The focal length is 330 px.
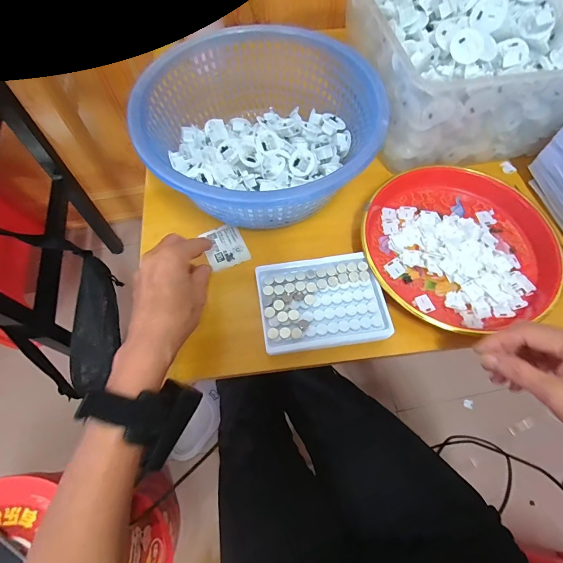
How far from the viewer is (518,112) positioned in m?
0.38

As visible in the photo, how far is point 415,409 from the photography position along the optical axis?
30.61 inches

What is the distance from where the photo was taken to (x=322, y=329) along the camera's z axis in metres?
0.34

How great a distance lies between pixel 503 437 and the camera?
73.0 centimetres

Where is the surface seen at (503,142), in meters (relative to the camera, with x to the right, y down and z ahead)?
(0.287, -0.180, 0.429)

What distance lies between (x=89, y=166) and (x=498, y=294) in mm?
974

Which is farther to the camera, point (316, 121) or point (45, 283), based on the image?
point (45, 283)

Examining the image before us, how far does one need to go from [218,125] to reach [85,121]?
24.75 inches

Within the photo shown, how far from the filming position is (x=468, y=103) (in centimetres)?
35.7

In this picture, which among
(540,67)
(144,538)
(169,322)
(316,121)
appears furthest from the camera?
(144,538)

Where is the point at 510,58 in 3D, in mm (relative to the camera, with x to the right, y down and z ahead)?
(234, -228, 339)

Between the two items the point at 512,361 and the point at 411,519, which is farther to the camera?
the point at 411,519

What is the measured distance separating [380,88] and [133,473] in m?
0.43

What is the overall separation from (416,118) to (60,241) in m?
0.57

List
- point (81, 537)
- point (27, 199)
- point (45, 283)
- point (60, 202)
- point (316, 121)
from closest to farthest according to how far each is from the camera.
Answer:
1. point (81, 537)
2. point (316, 121)
3. point (45, 283)
4. point (60, 202)
5. point (27, 199)

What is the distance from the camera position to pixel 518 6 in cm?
35.0

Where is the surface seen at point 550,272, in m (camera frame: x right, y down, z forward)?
(0.305, -0.010, 0.377)

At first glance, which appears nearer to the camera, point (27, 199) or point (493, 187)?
point (493, 187)

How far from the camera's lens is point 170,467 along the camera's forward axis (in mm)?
728

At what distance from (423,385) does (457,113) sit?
1.982 ft

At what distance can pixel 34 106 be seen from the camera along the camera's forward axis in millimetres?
683

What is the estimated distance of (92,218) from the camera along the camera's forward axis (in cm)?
85.3

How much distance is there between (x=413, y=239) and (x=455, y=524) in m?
0.33
